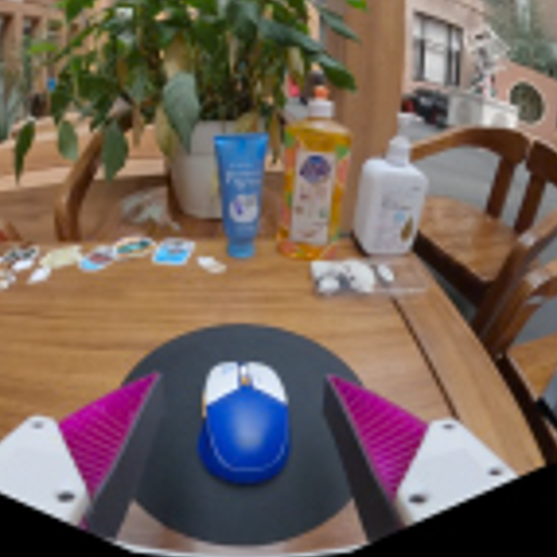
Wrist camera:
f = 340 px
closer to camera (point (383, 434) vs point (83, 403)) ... point (383, 434)
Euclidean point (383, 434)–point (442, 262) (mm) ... 847
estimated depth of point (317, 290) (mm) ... 392
